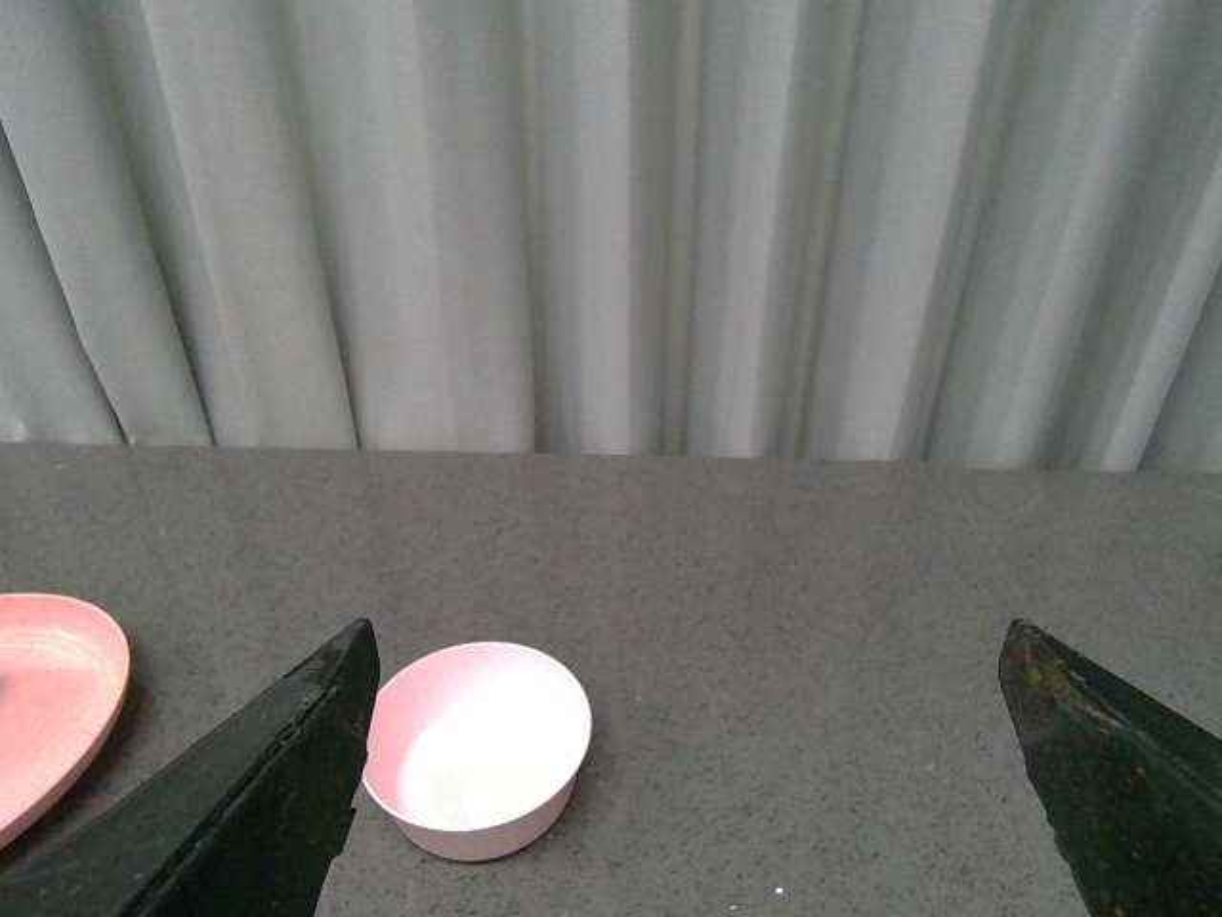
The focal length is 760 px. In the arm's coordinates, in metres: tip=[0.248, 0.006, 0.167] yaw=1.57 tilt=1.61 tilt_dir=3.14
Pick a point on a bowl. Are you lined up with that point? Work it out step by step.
Bowl: at (478, 747)
Spot straight below the gripper: below the image
Gap right in the image ~ -0.091 m
Gap up in the image ~ 0.233 m
Image right, in the arm's axes = (cos(yaw), sin(yaw)) = (cos(1.57), sin(1.57)) = (0.001, 1.000)
Image up, in the arm's axes = (-sin(yaw), cos(yaw)) = (-1.000, 0.001)
Move = gap right * image right + gap up * image up = -0.091 * (0.001, 1.000) + 0.233 * (-1.000, 0.001) = (-0.233, -0.091) m
Target = tip + move = (0.248, 0.006) + (-0.233, -0.091) = (0.015, -0.085) m
Distance to move = sqrt((-0.233)**2 + (-0.091)**2) = 0.250 m
Lined up (within 0.02 m)? 0.250 >= 0.02, so no
